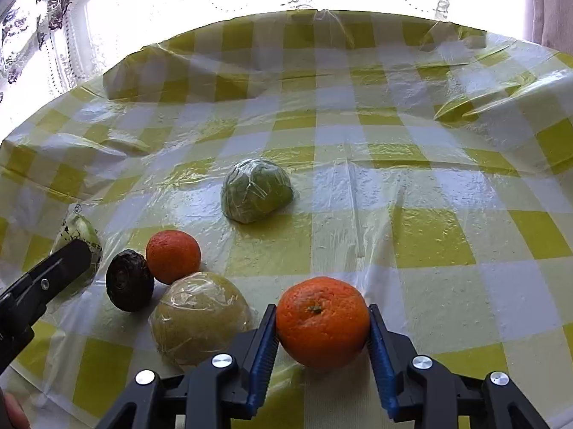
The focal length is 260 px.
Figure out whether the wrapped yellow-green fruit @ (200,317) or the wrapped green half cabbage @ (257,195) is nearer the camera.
The wrapped yellow-green fruit.
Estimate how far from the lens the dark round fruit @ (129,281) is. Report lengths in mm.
About 135 mm.
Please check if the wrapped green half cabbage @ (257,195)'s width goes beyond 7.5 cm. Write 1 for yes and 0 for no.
0
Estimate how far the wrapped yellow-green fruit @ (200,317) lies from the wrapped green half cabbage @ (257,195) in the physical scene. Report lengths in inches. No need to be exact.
About 4 in.
